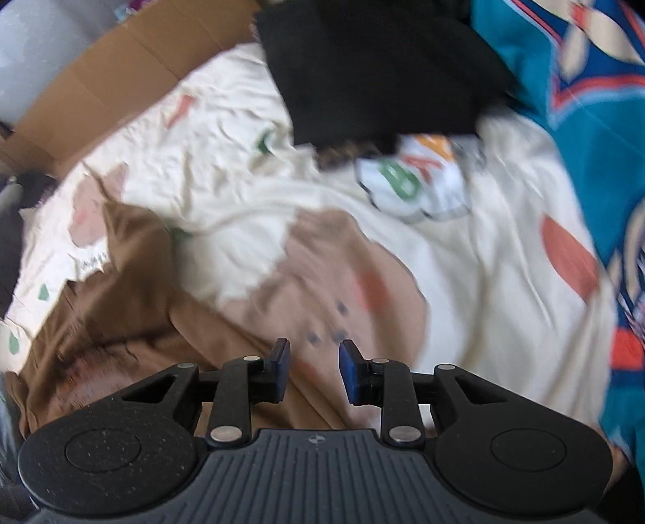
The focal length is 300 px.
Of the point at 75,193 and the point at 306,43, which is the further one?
the point at 75,193

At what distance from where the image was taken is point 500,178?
0.280 m

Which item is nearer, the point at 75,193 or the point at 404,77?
the point at 404,77

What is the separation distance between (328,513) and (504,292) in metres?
0.271

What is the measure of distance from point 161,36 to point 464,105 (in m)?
0.551

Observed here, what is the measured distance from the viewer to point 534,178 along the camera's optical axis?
0.265 m

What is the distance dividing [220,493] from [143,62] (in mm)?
725

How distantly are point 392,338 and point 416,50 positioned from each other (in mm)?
326

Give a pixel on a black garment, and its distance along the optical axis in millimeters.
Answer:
(375, 70), 287 millimeters

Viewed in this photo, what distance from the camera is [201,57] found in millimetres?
486

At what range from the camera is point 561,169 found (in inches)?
9.81

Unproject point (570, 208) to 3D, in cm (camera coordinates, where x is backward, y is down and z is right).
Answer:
(-23.7, -6.0, 26.0)

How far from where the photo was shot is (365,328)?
0.880ft

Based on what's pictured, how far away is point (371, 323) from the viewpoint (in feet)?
0.879

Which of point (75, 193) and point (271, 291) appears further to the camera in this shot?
point (75, 193)

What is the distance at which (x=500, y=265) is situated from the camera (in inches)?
10.11

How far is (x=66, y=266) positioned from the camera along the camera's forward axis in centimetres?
43.6

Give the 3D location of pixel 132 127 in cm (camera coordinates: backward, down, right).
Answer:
(-52.9, -30.3, -41.6)
